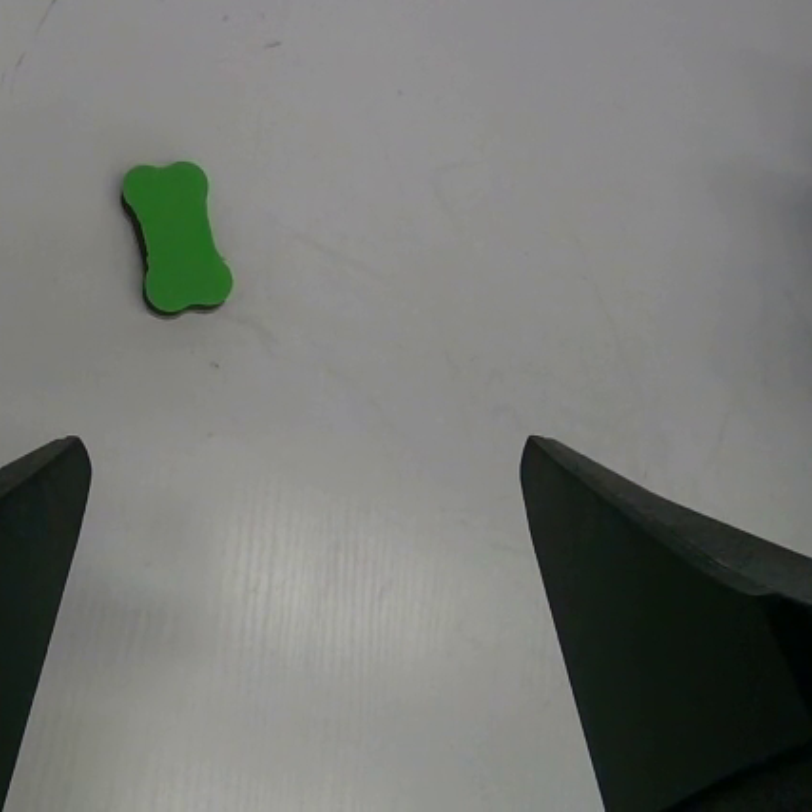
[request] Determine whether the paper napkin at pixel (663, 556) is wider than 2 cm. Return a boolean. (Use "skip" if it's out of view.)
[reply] skip
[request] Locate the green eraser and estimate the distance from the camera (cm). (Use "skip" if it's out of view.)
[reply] (175, 240), 35 cm
